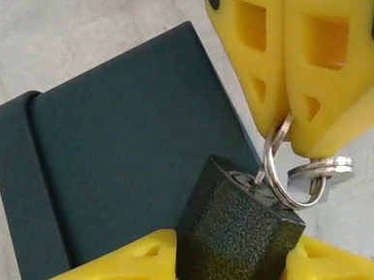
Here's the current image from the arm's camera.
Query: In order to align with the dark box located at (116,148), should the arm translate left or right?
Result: left
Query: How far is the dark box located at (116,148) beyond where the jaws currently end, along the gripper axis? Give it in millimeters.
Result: 29 millimeters
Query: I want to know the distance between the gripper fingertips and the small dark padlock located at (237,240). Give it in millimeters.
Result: 16 millimeters
